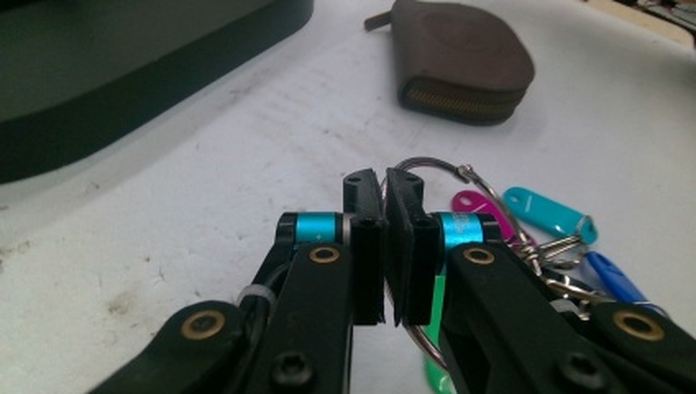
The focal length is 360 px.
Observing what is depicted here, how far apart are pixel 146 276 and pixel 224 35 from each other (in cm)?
13.5

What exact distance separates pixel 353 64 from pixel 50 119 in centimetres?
16.8

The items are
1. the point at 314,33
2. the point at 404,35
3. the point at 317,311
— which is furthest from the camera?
the point at 314,33

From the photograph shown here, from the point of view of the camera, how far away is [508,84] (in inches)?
8.14

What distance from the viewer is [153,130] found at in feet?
0.588

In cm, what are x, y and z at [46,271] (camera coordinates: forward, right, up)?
(13.1, -11.2, -2.8)

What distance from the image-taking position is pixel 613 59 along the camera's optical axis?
12.11 inches

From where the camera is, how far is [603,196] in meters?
0.202

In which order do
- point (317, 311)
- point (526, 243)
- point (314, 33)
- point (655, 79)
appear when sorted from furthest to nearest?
point (655, 79)
point (314, 33)
point (526, 243)
point (317, 311)

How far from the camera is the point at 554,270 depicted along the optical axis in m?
0.167

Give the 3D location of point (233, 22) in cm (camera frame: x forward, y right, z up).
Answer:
(19.8, -6.4, 9.8)

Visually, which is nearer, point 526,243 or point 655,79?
point 526,243

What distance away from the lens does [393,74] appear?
0.242 meters

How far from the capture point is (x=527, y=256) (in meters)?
0.166

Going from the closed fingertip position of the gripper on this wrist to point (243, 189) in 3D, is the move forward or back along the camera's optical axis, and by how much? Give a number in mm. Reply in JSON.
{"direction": "forward", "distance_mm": 53}

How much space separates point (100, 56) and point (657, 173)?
0.347 meters

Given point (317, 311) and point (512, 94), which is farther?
point (512, 94)

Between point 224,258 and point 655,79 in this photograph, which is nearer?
point 224,258

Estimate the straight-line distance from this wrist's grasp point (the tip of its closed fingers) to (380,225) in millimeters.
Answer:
30

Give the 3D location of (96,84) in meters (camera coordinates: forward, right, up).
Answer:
(0.151, -0.108, 0.048)

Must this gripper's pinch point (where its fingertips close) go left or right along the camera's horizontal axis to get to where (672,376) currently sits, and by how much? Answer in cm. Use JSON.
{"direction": "right", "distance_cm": 3.5}

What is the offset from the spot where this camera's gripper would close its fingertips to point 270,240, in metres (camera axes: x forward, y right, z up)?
(0.039, -0.043, -0.011)

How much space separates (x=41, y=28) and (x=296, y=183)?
189 mm

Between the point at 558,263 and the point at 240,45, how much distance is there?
210 mm

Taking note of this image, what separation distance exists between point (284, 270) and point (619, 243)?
18.6 cm

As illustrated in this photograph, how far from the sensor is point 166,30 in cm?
23.3

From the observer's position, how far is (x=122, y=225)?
0.479 feet
